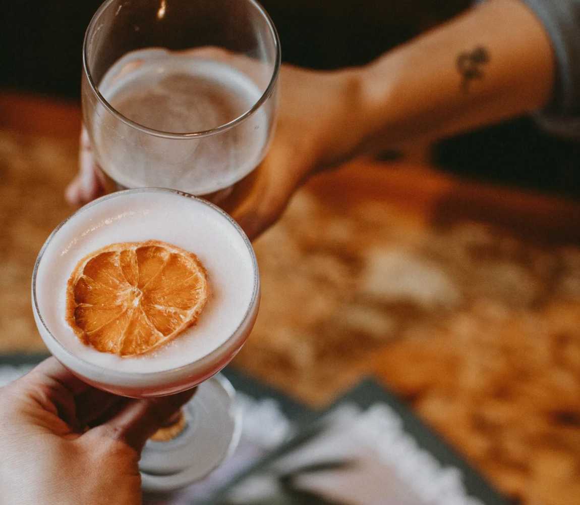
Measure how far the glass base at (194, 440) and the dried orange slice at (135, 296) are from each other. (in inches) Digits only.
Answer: 7.0
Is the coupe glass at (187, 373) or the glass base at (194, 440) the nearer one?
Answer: coupe glass
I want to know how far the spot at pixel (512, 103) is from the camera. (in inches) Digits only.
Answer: 24.2
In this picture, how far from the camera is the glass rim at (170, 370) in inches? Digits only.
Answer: 15.9
